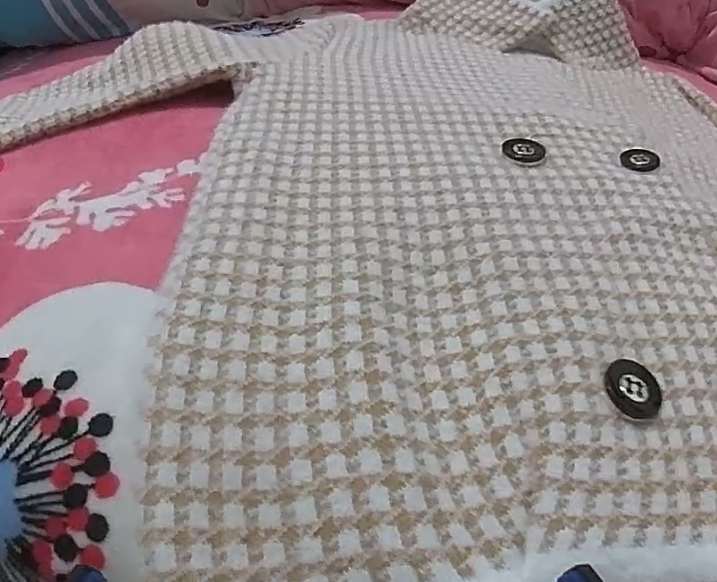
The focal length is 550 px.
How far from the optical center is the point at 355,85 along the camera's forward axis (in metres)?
0.383

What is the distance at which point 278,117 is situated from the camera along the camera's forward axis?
0.340 metres

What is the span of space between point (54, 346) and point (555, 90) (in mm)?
401

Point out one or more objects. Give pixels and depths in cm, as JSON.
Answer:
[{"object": "beige-and-white checked coat", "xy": [460, 320], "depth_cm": 22.7}]

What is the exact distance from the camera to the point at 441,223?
27.2 cm

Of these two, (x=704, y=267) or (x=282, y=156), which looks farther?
(x=282, y=156)

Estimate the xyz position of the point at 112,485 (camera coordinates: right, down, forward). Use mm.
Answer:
(-89, 67, 174)

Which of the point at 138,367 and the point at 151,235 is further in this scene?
the point at 151,235

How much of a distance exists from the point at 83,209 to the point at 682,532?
336 mm

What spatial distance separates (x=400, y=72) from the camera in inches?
16.39

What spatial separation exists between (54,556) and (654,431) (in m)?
0.233

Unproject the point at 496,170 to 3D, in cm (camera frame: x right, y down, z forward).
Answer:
(7.8, -7.1, 30.4)

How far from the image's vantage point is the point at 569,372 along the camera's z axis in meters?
0.203

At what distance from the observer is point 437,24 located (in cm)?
52.0

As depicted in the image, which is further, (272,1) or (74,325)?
(272,1)

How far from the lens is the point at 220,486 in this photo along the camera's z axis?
0.553 feet

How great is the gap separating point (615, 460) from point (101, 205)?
0.292 m

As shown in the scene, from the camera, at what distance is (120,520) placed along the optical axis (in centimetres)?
16.7
